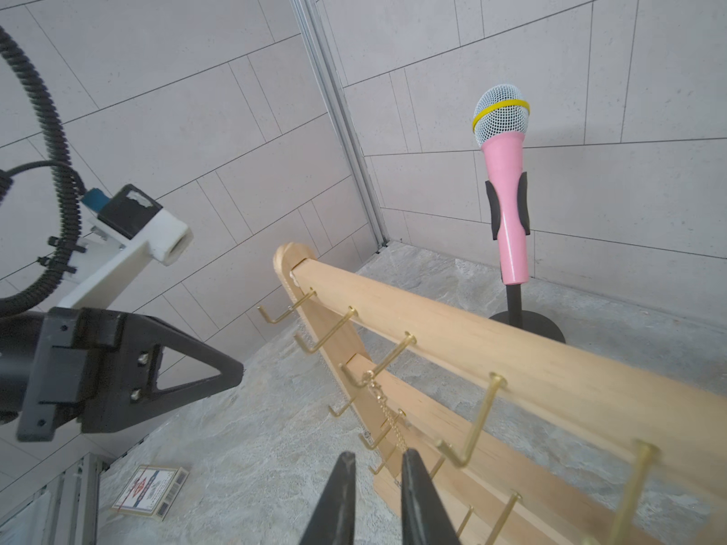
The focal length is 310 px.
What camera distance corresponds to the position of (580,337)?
1.280 ft

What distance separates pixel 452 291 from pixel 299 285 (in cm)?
40.7

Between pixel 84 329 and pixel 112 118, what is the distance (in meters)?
0.469

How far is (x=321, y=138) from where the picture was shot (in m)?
0.693

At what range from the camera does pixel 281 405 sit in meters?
0.496

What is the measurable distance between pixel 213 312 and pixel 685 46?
0.759 metres

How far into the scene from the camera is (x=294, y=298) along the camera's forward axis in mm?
212

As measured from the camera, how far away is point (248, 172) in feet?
2.067

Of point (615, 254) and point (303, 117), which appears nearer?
point (615, 254)

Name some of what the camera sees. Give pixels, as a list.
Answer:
- necklace (382, 403)

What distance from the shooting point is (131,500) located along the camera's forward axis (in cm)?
43.6

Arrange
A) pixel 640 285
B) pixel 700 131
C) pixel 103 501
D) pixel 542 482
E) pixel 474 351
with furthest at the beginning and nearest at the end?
pixel 103 501 > pixel 640 285 > pixel 700 131 > pixel 542 482 > pixel 474 351

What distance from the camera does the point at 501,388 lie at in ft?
0.336

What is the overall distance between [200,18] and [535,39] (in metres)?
0.521

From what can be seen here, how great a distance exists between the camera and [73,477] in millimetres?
544

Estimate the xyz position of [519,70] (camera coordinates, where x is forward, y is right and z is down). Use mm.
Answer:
(387, 196, -235)

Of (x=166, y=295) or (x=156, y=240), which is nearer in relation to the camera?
(x=156, y=240)

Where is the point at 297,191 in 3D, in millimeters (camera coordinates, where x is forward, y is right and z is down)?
(691, -145, -163)
